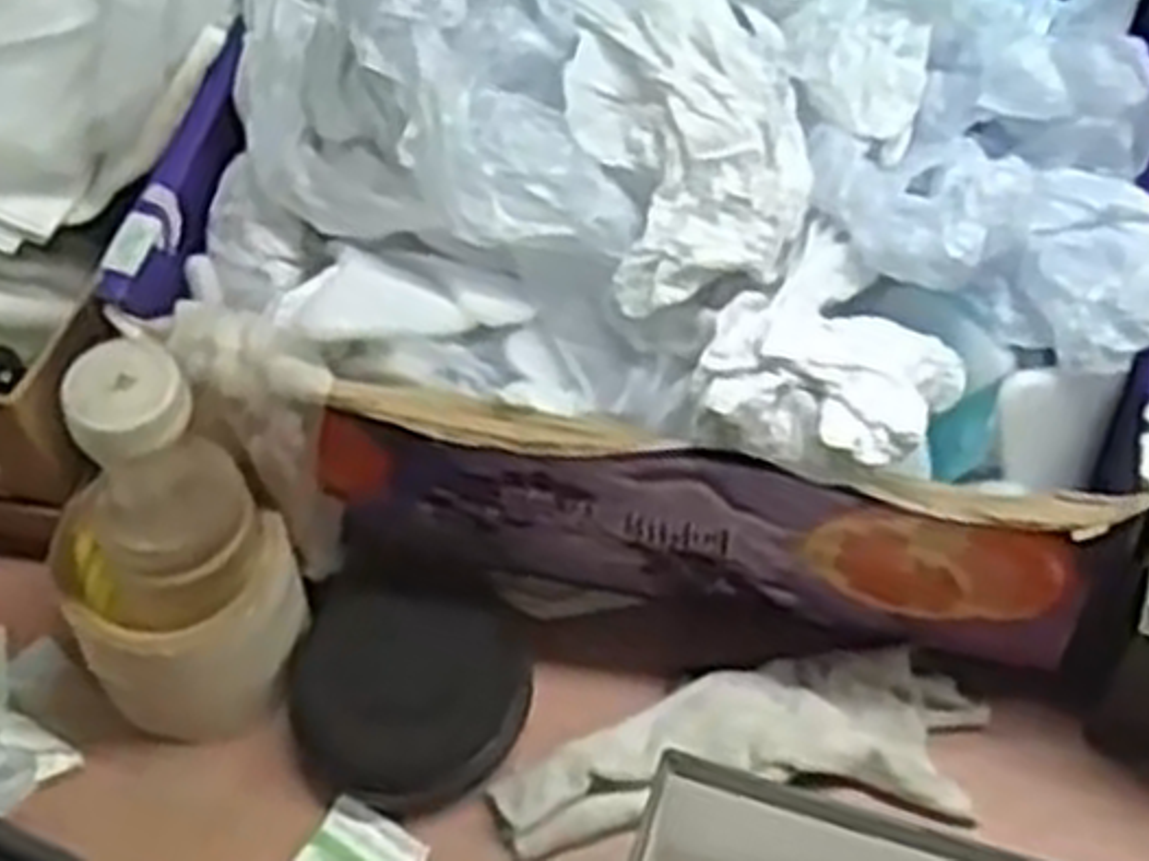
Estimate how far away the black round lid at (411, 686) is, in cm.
67.9
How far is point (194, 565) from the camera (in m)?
0.592
